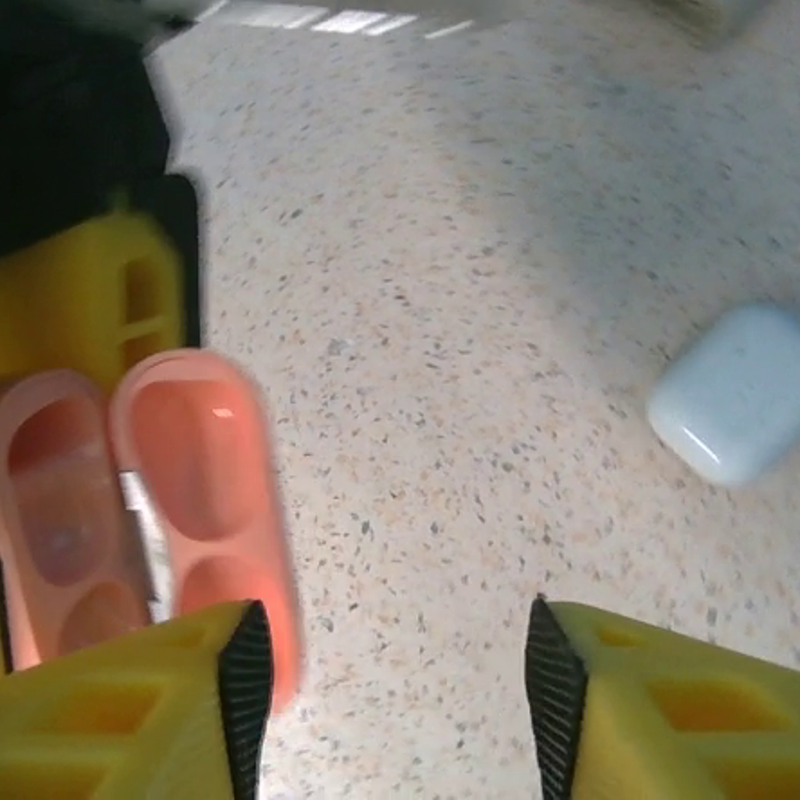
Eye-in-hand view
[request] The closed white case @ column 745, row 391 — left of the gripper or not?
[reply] No.
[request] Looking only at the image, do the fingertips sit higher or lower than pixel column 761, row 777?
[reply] Higher.
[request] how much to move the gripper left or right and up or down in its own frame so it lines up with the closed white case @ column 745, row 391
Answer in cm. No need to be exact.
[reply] Right: 11 centimetres and down: 3 centimetres.
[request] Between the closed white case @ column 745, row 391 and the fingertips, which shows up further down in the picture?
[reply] The fingertips.
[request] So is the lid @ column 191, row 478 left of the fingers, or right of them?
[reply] Left.
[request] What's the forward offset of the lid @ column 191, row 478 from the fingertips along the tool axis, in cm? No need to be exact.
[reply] 2 centimetres.
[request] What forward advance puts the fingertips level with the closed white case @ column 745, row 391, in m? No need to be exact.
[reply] 0.13 metres.
